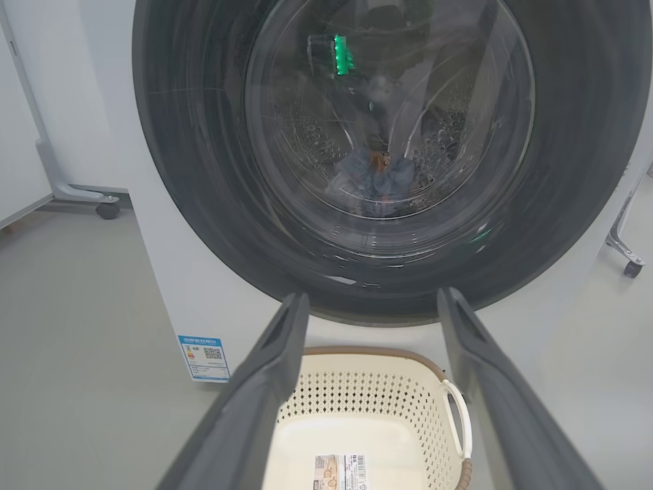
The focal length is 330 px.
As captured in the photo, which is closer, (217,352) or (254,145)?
(254,145)

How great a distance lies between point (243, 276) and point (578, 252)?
41.9cm

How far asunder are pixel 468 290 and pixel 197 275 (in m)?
0.348

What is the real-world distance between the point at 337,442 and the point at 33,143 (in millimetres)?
1083

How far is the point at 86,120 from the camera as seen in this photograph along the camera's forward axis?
93.4 cm

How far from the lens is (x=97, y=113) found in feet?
3.023

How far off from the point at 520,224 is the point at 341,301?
0.757 ft

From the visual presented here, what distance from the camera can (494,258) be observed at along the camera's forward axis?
36.5cm

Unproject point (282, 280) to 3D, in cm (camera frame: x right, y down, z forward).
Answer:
(-5.3, 4.5, 42.4)

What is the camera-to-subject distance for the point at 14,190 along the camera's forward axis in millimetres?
926

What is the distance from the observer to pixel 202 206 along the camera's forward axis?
38.5cm

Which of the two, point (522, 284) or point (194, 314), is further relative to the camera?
point (194, 314)

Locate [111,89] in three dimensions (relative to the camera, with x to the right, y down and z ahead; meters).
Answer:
(-0.208, -0.151, 0.350)

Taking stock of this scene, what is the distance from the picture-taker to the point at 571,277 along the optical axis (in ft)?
1.305

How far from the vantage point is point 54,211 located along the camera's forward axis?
952 mm

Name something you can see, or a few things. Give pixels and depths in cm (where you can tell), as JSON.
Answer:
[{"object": "washing machine door", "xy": [577, 204], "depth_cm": 31.9}, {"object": "basket", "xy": [366, 395], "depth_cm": 50.6}, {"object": "clothes", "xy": [376, 173]}, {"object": "perforated drum", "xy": [447, 136]}]

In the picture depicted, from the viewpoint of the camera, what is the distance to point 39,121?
0.957 m

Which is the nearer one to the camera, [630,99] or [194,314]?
[630,99]
